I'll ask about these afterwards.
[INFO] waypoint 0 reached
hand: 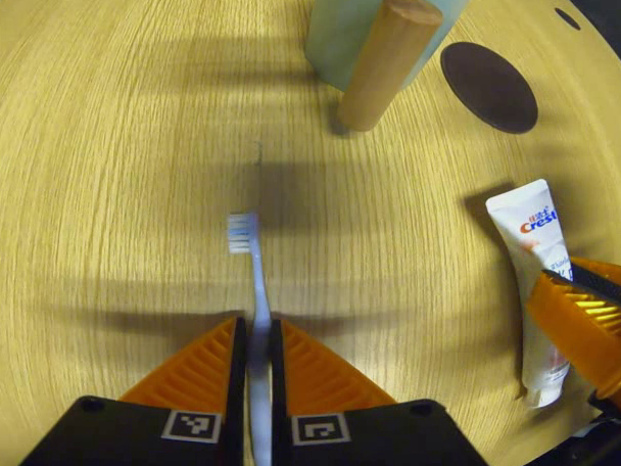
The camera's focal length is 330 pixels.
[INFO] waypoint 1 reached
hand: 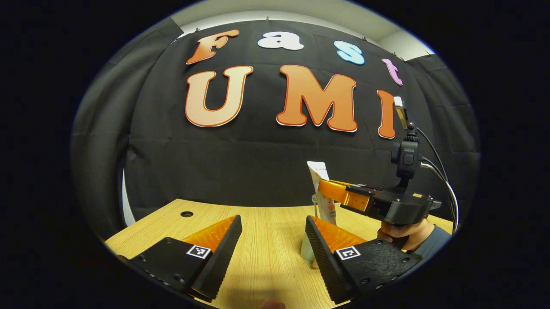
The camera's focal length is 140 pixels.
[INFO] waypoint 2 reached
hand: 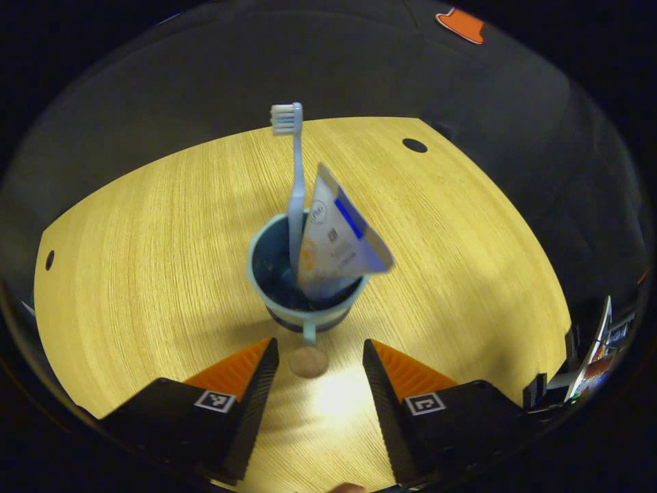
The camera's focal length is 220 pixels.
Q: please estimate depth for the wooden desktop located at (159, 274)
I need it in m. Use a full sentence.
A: From the lens, the wooden desktop located at (159, 274) is about 0.270 m away.
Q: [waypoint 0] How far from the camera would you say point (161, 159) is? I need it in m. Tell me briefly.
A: The distance between the lens and point (161, 159) is 0.167 m.
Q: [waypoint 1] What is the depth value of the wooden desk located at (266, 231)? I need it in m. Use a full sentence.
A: The z-distance from the camera to the wooden desk located at (266, 231) is 0.394 m.
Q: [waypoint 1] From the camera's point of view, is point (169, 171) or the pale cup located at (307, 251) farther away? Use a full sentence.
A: From the camera's viewpoint, the farther of the pale cup located at (307, 251) and point (169, 171) is point (169, 171).
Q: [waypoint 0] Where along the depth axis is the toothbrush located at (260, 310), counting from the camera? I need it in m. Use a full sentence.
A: Along the camera's viewing axis, the toothbrush located at (260, 310) is 0.159 m out.
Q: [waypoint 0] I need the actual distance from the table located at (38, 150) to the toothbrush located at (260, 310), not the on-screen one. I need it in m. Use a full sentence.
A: Measured point to point, the table located at (38, 150) and the toothbrush located at (260, 310) are 0.183 m apart.
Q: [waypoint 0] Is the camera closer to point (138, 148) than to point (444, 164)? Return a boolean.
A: true
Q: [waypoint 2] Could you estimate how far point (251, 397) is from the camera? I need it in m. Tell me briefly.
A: Point (251, 397) is at a depth of 0.074 m.
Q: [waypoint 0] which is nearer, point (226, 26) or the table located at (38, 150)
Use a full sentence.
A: In the comparison between point (226, 26) and the table located at (38, 150), the closer to the camera is the table located at (38, 150).
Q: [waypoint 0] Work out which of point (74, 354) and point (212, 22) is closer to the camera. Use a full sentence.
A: Between point (74, 354) and point (212, 22), the lens is nearest to point (74, 354).
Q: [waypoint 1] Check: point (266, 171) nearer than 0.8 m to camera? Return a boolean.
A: true
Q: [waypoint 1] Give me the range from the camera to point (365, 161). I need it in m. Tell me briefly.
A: The distance between the lens and point (365, 161) is 0.589 m.
